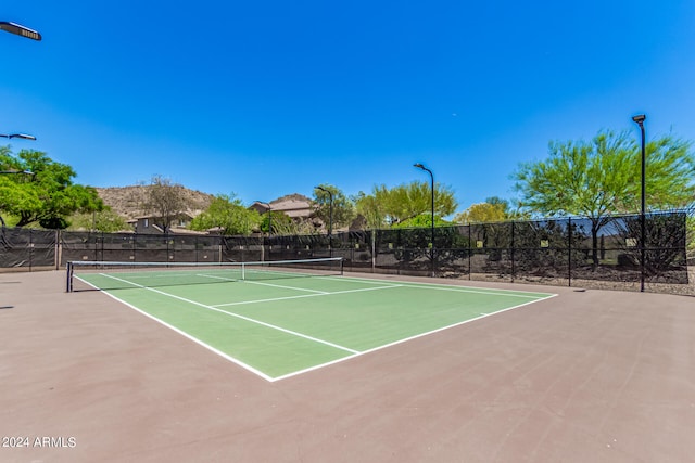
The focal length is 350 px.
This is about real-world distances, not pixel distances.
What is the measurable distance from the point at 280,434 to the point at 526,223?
15240 mm

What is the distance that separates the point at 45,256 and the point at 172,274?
894cm

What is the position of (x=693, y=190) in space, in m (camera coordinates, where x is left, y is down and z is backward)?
(-16.83, -2.01, -17.02)

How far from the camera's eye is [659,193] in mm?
17609

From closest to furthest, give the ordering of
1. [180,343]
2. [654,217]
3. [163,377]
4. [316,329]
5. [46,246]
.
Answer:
[163,377], [180,343], [316,329], [654,217], [46,246]

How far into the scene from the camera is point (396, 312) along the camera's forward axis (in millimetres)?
7883

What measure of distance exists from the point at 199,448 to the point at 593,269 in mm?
14994

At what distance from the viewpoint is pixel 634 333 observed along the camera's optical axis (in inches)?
236

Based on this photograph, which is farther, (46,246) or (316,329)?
(46,246)

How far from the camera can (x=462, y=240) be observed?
17.3 meters

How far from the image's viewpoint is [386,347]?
5.05 metres

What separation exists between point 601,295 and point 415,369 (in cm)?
965

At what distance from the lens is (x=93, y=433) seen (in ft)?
8.85

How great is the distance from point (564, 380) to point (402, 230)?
15435 millimetres

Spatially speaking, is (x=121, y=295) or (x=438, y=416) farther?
(x=121, y=295)

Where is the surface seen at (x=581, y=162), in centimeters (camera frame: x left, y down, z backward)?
(-1308, -389, -1955)

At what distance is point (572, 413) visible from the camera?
3.07 meters

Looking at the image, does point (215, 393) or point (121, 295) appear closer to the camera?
point (215, 393)

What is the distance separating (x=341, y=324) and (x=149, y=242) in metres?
22.9

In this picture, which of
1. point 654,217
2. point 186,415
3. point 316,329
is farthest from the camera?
point 654,217

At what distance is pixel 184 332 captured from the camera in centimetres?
597

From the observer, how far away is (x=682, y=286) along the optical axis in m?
12.2

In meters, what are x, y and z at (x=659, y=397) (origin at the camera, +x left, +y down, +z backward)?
(-3.05, 1.62, -3.42)
